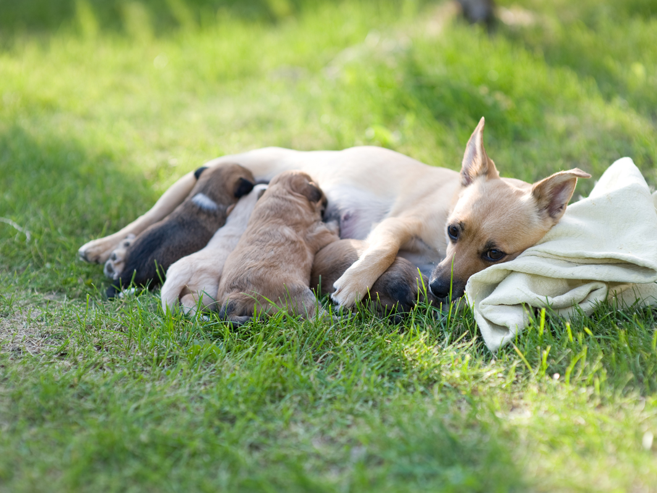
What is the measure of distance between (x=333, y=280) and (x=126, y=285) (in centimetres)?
136

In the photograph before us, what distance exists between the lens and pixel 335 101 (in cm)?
598

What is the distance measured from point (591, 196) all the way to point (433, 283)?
115cm

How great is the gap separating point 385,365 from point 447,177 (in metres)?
1.69

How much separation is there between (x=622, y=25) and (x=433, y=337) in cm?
621

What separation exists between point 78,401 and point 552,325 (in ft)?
7.84

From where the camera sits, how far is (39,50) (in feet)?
26.5

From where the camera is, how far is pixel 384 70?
595cm

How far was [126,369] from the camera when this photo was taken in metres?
2.65

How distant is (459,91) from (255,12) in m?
5.37

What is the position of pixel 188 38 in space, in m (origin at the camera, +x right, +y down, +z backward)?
(-2.17, -3.21, -8.27)

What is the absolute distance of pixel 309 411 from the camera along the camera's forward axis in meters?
2.39

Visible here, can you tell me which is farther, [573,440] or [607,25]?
[607,25]

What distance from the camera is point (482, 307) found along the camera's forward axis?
2.86 meters

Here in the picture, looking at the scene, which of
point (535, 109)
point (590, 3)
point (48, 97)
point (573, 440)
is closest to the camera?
point (573, 440)

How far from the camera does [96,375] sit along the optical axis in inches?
103

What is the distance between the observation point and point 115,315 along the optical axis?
3121 millimetres

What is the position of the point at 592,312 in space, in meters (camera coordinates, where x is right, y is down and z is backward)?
(1.43, 0.36, -2.87)

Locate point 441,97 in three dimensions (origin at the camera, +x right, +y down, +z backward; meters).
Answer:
(1.15, -1.51, -5.39)

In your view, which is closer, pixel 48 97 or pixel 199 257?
pixel 199 257

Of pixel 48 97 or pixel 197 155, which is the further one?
pixel 48 97

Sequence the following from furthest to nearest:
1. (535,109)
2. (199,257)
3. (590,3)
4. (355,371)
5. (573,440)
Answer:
(590,3)
(535,109)
(199,257)
(355,371)
(573,440)

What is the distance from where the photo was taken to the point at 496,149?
4.86m
